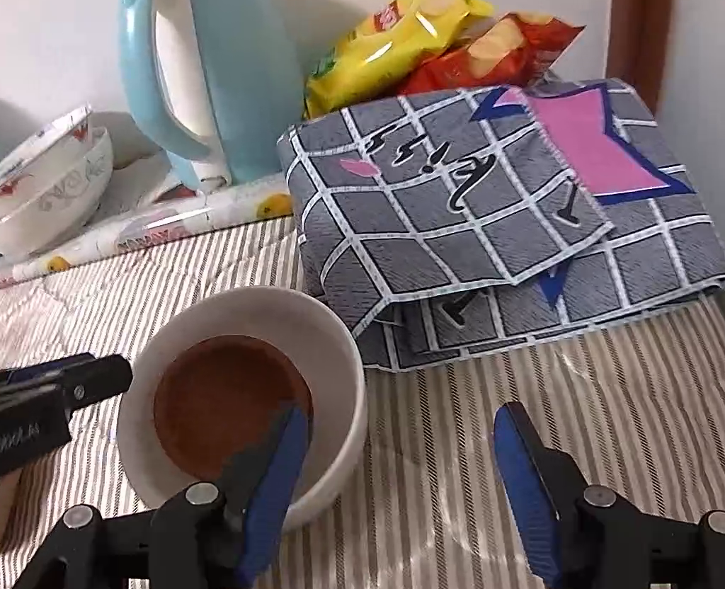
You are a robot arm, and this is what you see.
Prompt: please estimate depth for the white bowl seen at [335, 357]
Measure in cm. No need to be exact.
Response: around 19 centimeters

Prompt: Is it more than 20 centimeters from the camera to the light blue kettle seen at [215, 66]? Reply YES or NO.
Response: YES

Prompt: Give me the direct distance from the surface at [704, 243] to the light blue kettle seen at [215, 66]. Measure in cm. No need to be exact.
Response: around 36 centimeters

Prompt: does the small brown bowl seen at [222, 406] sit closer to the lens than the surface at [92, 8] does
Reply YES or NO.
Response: YES

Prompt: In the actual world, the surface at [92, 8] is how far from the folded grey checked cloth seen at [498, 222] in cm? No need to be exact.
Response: around 50 centimeters

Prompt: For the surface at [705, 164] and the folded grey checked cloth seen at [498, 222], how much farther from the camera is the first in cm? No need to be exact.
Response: around 8 centimeters

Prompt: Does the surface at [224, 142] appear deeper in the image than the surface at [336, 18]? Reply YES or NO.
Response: NO

